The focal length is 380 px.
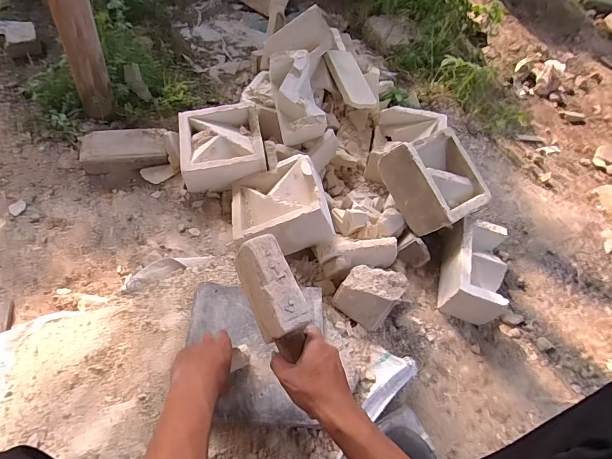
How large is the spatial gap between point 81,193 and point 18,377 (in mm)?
438

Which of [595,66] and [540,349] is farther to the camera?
[595,66]

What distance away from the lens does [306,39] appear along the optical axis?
3.537 ft

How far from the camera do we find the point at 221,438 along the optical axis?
23.10 inches

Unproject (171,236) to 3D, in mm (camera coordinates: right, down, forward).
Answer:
(-308, 16, 848)

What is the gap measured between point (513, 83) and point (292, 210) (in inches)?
59.58

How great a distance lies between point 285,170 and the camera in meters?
0.895

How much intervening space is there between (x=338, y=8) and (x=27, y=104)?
1.233 metres

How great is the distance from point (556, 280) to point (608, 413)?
621 millimetres

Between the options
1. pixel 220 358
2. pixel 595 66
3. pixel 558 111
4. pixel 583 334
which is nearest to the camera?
pixel 220 358

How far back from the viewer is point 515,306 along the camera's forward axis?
0.857 meters

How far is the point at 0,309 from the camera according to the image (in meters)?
0.702

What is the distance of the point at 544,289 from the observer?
2.972 ft

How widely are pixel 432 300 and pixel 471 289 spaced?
116 millimetres

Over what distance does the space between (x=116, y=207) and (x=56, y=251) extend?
163 millimetres

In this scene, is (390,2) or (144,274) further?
(390,2)

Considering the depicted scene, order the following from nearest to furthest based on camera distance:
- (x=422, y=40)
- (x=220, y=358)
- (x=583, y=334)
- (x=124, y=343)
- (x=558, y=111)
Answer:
(x=220, y=358)
(x=124, y=343)
(x=583, y=334)
(x=422, y=40)
(x=558, y=111)

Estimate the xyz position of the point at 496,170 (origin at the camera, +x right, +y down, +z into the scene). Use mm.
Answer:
(533, -167, 1124)

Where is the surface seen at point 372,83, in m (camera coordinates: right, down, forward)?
(0.194, -0.435, 1.159)

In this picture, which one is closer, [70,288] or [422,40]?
[70,288]

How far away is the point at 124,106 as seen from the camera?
1.055 meters

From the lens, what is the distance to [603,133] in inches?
67.14

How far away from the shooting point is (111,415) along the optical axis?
0.577 m
